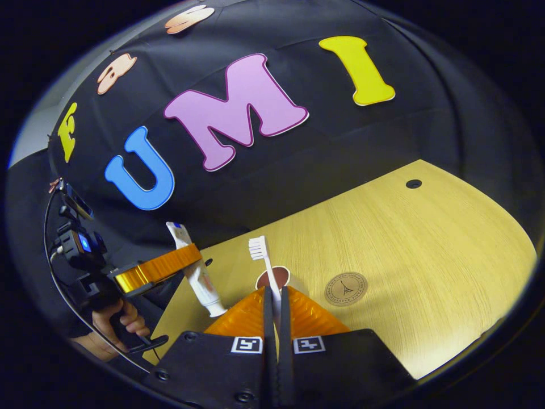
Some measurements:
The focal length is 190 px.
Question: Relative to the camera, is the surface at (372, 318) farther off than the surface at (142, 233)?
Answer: no

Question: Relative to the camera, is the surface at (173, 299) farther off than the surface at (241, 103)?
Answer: yes

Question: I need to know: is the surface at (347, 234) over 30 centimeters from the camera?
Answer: yes

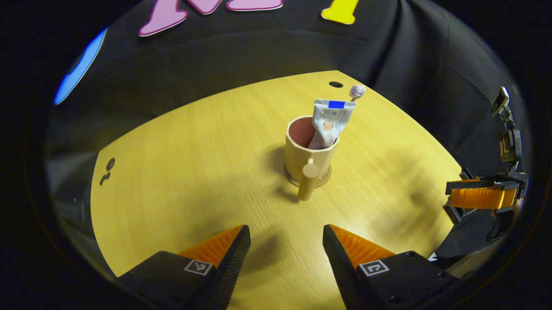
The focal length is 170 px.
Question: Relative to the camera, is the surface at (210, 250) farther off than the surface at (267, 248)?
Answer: no

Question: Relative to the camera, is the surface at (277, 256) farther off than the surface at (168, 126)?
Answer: no

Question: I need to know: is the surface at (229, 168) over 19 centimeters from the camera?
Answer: yes

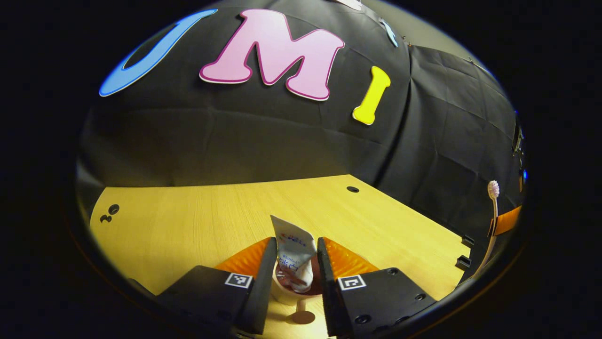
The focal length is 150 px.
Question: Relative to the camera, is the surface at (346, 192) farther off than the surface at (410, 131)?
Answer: no

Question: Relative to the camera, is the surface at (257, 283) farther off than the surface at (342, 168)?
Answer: no

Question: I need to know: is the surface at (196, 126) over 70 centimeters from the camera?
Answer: no

